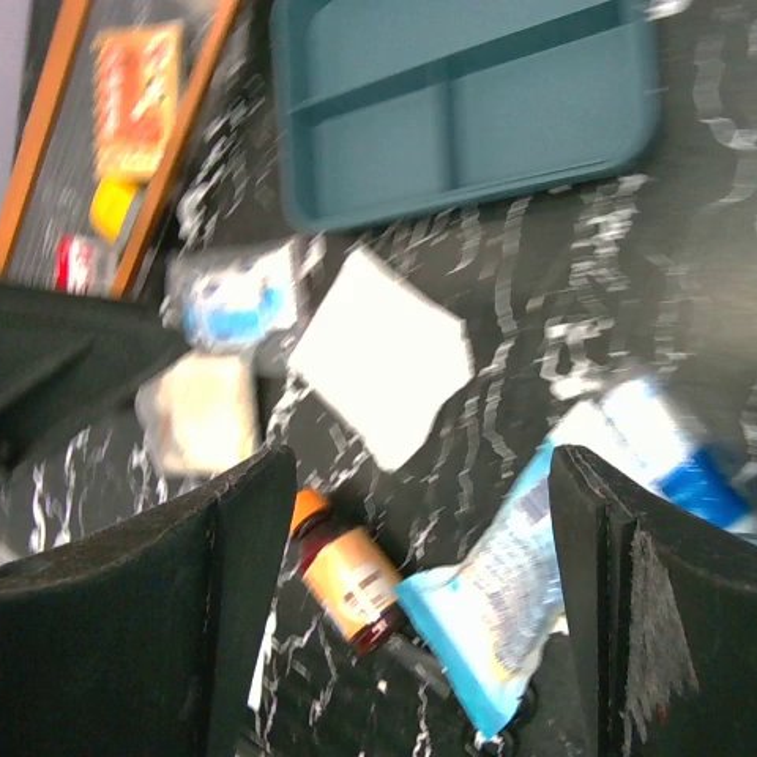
Q: How far does the arm still need to advance before the fingertips are even with the teal tray at pixel (420, 106), in cm?
A: about 26.9 cm
Q: How far does the arm still need to advance before the fingertips are even with the orange cap at pixel (308, 503), in cm?
A: about 10.2 cm
Q: How far does the arm still need to advance before the fingertips are even with the small bottle at pixel (347, 571), in cm?
A: about 5.9 cm
Q: From the wrist camera view, is the small bottle at pixel (347, 571) on the gripper's left side? (yes/no)
A: yes
Q: The gripper needs to line up with the teal tray at pixel (420, 106); what side-to-side move does that take, in cm?
A: left by 0.8 cm
Q: How far across, left or right, is the orange cap at pixel (308, 503) from the jaws, in cm?
A: left by 7.9 cm
